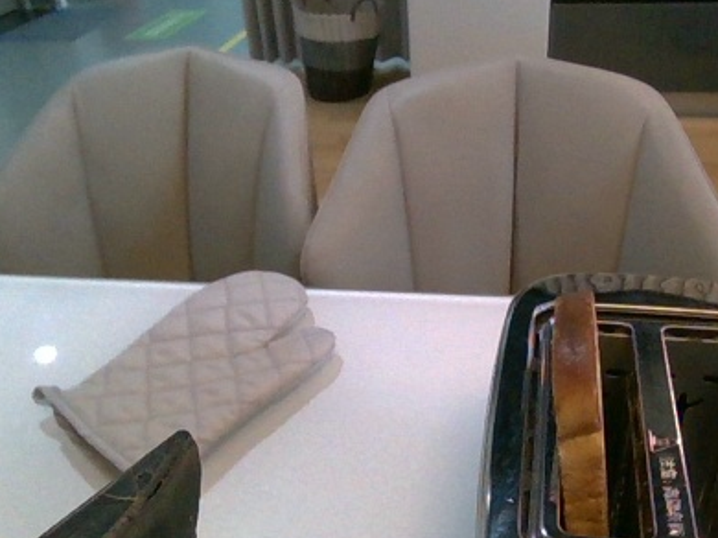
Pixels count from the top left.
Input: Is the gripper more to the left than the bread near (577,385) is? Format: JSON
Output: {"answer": true}
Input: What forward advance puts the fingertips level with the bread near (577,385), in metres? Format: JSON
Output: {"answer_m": 0.171}
